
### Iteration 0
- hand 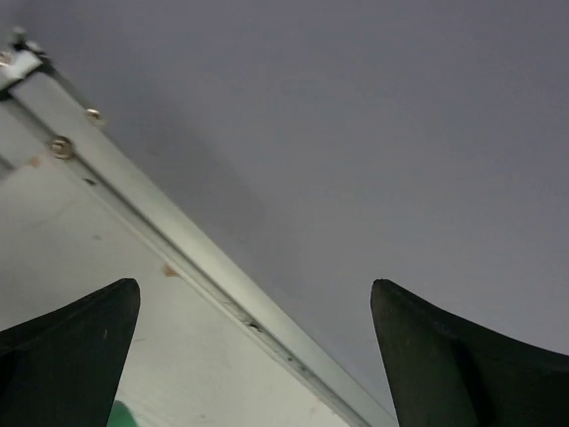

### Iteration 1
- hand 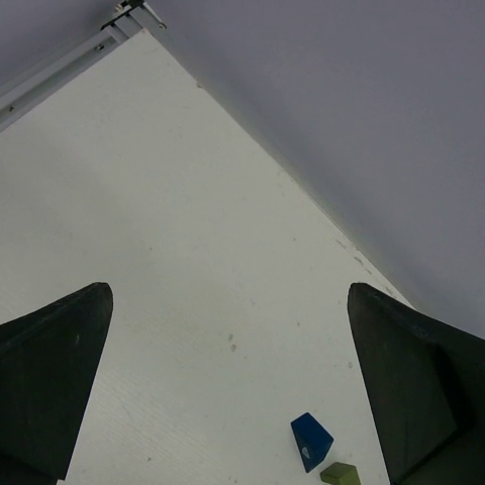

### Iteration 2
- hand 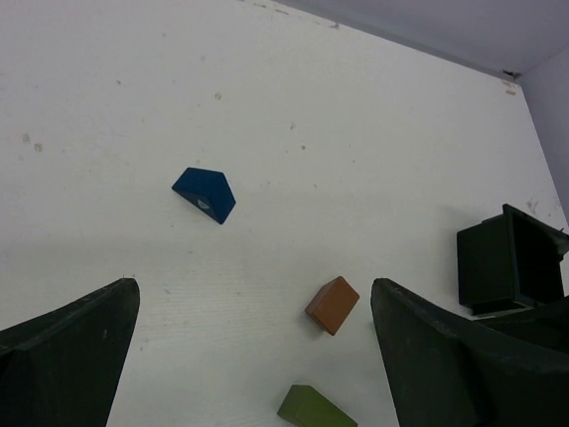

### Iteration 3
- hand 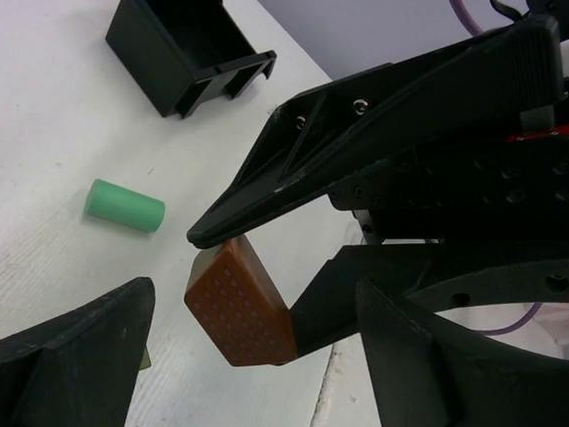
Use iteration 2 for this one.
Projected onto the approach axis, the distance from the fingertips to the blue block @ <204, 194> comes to 0.176 m.
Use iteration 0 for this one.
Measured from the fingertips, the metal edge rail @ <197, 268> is 0.095 m away.
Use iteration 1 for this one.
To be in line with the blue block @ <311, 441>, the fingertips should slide 0.077 m to the right.
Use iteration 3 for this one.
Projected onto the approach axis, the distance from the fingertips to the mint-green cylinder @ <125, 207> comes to 0.157 m.
